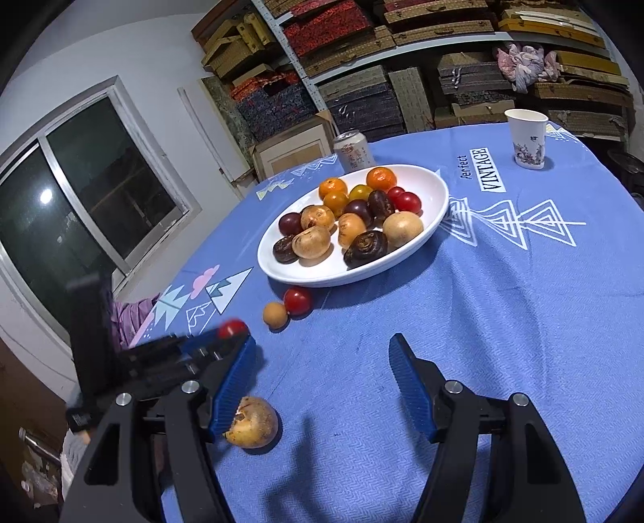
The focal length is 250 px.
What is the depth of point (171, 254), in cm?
125.2
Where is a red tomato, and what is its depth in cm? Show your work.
Pixel: (298, 302)
Edges: (283, 301), (312, 301)
Apparent size = 312 - 283 = 29 px
Actual size: about 3.0 cm
Depth = focal length * actual size / apparent size = 250 * 3.0 / 29 = 25.9 cm
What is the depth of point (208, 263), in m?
0.491
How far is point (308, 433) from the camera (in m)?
0.161
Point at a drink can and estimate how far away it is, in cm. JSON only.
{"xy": [352, 149], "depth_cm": 41.7}
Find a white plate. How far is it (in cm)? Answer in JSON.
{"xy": [332, 278], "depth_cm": 21.9}
